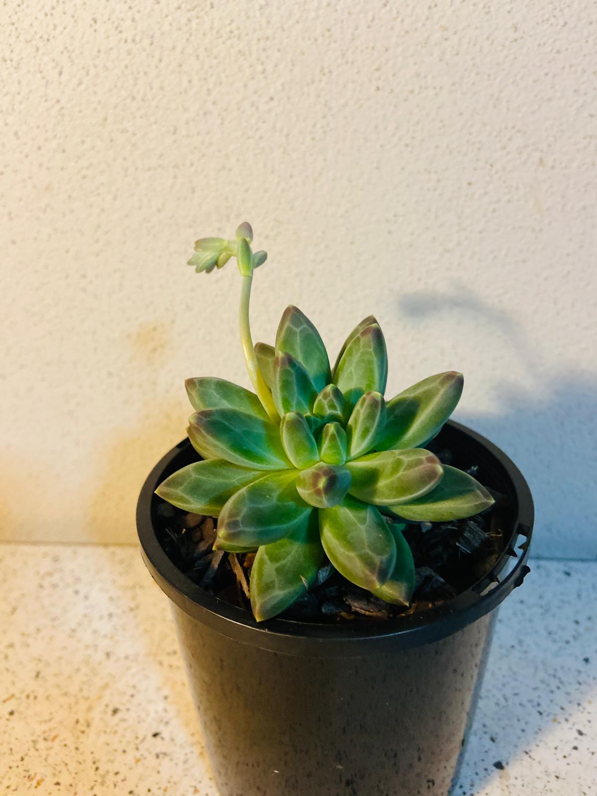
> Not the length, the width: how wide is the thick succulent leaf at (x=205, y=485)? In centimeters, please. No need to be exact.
2 cm
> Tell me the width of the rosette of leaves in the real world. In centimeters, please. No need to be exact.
9 cm
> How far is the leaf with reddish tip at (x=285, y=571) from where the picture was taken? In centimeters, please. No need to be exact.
29 cm
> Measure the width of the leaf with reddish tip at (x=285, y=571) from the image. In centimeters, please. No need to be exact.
2 cm
